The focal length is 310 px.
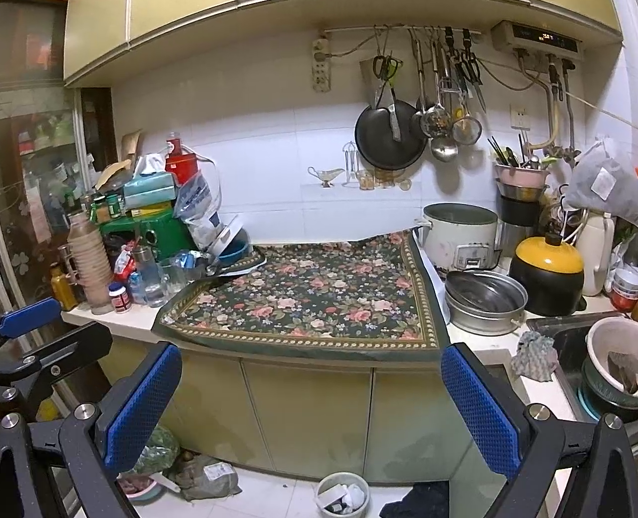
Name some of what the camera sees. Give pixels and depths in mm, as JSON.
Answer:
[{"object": "crumpled bag", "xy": [210, 476], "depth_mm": 931}]

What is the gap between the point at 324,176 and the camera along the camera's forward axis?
1.054m

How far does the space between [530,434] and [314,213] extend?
107.5 cm

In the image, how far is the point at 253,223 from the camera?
1.169 meters

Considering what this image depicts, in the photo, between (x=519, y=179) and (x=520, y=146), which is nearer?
(x=519, y=179)

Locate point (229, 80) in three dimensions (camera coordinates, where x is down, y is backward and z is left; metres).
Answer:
(-0.654, -0.956, 0.323)

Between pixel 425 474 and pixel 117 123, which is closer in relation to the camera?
pixel 425 474

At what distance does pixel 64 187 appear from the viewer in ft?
2.965

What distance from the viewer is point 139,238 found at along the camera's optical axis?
0.870 m

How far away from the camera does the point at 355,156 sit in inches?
39.70

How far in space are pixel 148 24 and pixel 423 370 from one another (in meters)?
1.222

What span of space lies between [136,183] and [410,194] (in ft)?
3.148

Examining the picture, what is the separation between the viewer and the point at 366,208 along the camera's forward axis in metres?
1.075

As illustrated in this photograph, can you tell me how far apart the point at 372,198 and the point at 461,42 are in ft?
2.112

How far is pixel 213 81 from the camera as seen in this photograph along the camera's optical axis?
3.154 ft

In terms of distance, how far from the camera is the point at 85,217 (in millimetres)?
742

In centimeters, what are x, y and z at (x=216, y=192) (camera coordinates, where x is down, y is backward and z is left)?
(-25.8, -113.2, 39.8)

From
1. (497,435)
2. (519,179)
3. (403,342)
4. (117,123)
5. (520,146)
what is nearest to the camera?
(497,435)
